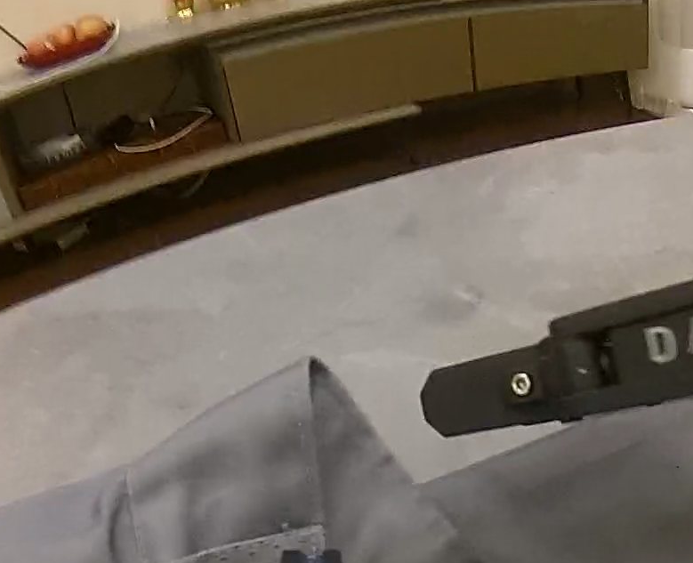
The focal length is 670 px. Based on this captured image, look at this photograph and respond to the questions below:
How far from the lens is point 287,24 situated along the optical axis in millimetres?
1301

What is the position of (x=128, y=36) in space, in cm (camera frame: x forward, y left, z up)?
(136.1, 46.6, 56.4)

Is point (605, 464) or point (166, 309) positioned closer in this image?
point (605, 464)

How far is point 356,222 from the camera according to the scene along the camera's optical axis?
36.1 cm

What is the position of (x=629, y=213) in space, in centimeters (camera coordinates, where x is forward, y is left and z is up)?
(34.5, -15.5, 4.3)

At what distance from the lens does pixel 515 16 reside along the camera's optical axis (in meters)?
1.42

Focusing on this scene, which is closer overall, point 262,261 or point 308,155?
point 262,261

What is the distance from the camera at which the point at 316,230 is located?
1.177ft

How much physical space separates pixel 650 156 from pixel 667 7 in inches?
57.25

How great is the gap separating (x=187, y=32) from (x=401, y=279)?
44.75 inches

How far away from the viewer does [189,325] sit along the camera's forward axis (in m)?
0.30

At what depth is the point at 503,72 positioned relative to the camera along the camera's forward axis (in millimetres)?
1478

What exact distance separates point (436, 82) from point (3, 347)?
1280 millimetres

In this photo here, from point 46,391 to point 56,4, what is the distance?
1371 mm

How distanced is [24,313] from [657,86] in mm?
1776

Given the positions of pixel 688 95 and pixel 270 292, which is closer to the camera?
pixel 270 292

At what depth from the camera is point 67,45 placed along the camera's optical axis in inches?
49.51

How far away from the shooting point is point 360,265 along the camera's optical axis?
32.4 centimetres

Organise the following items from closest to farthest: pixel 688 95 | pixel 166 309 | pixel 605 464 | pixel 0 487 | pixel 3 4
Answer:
pixel 605 464 → pixel 0 487 → pixel 166 309 → pixel 3 4 → pixel 688 95

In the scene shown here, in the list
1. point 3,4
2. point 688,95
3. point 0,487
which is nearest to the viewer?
point 0,487

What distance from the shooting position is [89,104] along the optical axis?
1.39 m

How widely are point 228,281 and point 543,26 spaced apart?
1.39 m

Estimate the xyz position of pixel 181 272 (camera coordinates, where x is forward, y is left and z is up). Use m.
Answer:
(0.342, 0.086, 0.006)
